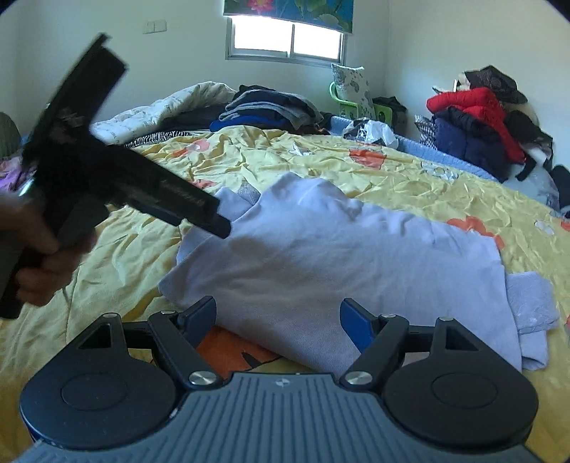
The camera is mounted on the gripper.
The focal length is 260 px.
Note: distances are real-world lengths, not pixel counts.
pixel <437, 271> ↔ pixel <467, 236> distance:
113 millimetres.
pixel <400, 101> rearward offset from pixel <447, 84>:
538 millimetres.
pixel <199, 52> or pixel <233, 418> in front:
Pixel <233, 418>.
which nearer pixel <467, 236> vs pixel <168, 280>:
Pixel <168, 280>.
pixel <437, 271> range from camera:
225 millimetres.
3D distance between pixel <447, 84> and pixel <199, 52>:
2023 millimetres.
